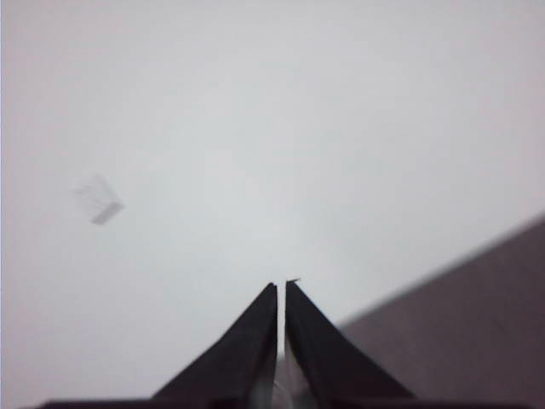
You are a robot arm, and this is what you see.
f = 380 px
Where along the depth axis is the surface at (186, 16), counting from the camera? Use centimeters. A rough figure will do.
75cm
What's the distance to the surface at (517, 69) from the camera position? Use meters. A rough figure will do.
0.63m
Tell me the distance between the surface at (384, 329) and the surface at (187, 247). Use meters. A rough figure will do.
0.44m
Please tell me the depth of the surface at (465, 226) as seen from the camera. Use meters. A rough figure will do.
0.70m
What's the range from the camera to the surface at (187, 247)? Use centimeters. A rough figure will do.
84cm
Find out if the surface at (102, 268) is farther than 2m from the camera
no
